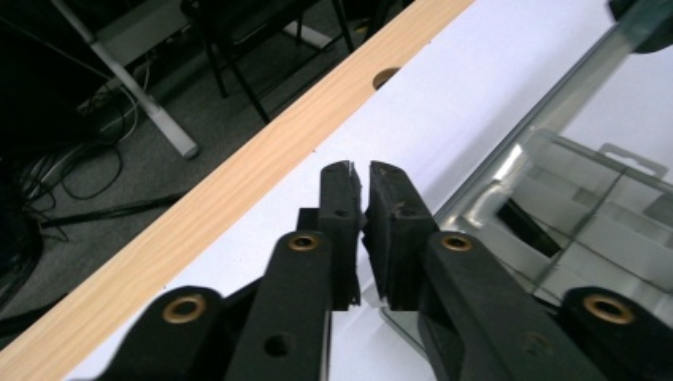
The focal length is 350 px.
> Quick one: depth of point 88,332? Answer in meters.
0.34 m
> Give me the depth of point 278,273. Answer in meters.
0.06 m
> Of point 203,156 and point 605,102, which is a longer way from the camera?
point 203,156
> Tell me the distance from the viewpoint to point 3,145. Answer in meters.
1.33 m
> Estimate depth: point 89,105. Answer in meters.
1.68 m
